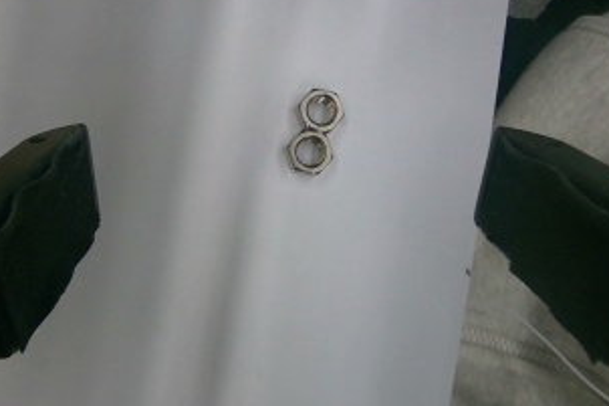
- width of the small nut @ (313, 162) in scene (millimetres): 22
